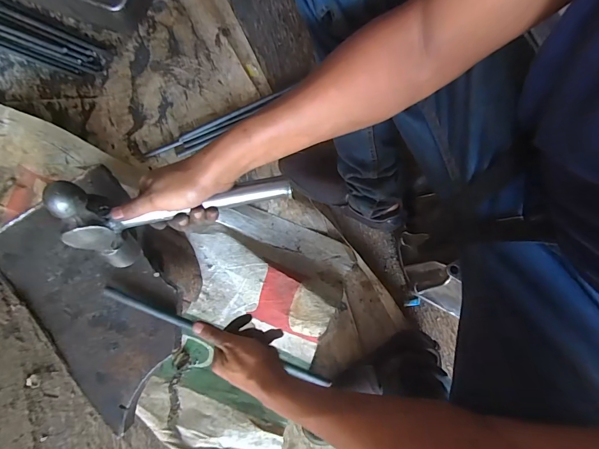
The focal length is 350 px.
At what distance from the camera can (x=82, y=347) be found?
436 mm

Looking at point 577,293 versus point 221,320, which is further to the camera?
point 221,320

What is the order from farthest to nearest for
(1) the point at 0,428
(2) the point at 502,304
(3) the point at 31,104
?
(3) the point at 31,104, (1) the point at 0,428, (2) the point at 502,304

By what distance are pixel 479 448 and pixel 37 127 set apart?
0.82m

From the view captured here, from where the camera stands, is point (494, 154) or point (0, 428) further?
point (0, 428)

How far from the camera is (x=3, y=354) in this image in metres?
0.64

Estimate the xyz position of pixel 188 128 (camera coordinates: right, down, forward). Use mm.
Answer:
(-237, -205, 746)

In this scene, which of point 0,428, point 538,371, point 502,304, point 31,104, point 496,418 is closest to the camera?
point 496,418

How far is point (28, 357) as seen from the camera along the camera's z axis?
65.0cm

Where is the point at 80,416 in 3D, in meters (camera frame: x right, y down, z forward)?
(-0.398, 0.348, 0.632)

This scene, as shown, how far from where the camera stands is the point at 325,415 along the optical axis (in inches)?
12.63

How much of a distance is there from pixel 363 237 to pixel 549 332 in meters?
0.40

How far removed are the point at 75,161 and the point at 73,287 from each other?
0.35 m

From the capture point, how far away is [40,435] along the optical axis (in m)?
0.62

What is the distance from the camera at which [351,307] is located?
2.198 feet

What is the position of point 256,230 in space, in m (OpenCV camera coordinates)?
(-0.087, 0.012, 0.696)

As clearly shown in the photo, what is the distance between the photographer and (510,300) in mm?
354

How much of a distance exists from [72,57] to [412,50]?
2.573 ft

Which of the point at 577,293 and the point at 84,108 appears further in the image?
the point at 84,108

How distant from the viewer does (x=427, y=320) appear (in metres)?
0.67

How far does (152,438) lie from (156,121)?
0.62 m

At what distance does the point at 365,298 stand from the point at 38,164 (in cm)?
66.8

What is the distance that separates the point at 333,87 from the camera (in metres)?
0.33
